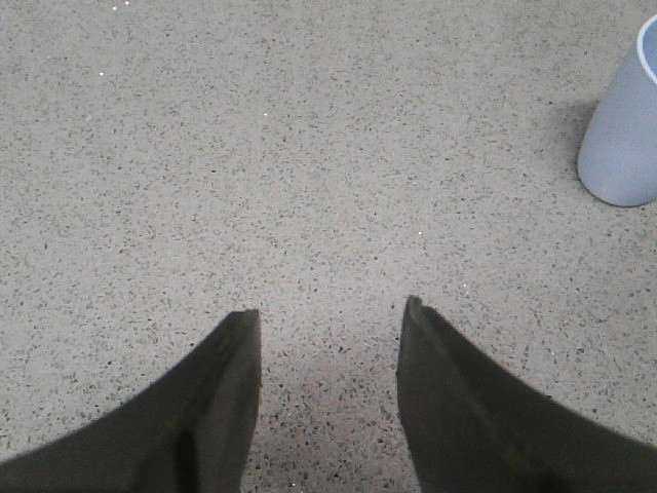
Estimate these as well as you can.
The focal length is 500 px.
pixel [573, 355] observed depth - 29 centimetres.
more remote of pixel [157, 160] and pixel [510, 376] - Pixel [157, 160].
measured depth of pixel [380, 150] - 35 centimetres.
